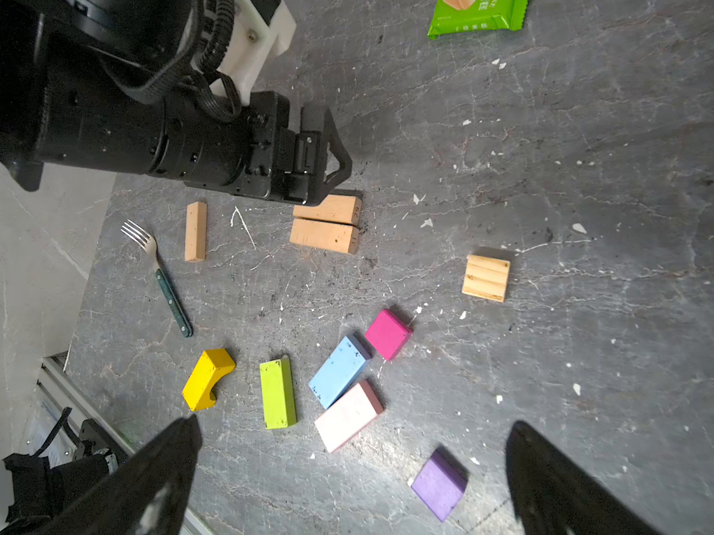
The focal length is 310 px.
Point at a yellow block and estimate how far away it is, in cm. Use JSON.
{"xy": [215, 365], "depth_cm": 34.8}
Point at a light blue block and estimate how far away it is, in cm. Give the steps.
Position in the image: (350, 355)
Opposite edges: (318, 398), (360, 344)
Apparent size = √((360 - 318)² + (398 - 344)²) = 68 px
Physical size ≈ 6.4 cm
Depth = focal length · physical size / apparent size = 310 · 6.4 / 68 = 29.2 cm
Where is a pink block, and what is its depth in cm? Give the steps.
Position in the image: (356, 408)
Opposite edges: (322, 438), (374, 393)
Apparent size = √((374 - 322)² + (438 - 393)²) = 69 px
Physical size ≈ 6.3 cm
Depth = focal length · physical size / apparent size = 310 · 6.3 / 69 = 28.3 cm
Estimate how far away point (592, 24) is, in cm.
24.4
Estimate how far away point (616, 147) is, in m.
0.224
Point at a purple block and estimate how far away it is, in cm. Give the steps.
Position in the image: (438, 485)
Opposite edges: (424, 501), (456, 470)
Apparent size = √((456 - 424)² + (501 - 470)²) = 45 px
Physical size ≈ 3.2 cm
Depth = focal length · physical size / apparent size = 310 · 3.2 / 45 = 22.0 cm
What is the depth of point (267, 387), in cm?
32.1
